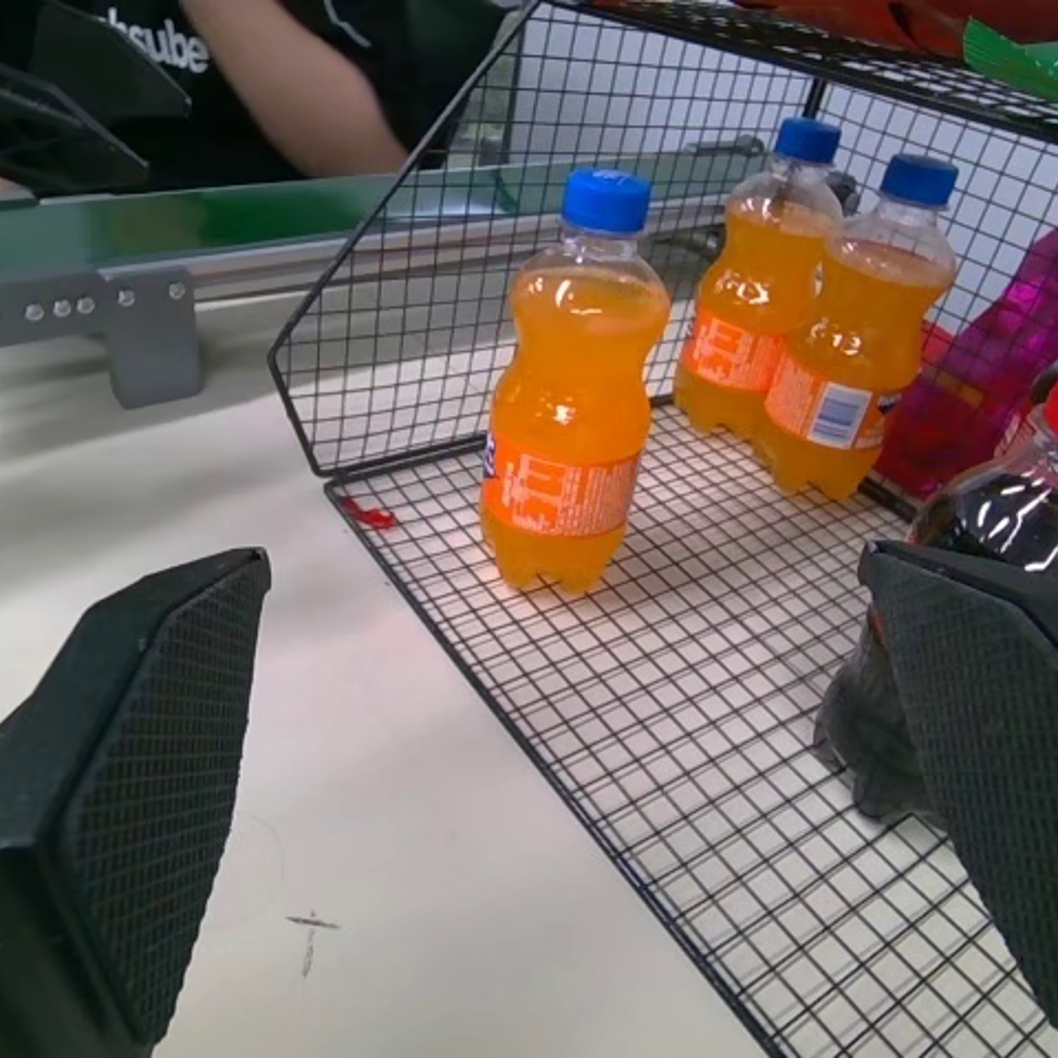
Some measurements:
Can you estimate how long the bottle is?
about 16.1 cm

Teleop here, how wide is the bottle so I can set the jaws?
about 5.2 cm

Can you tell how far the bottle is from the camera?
about 31.3 cm

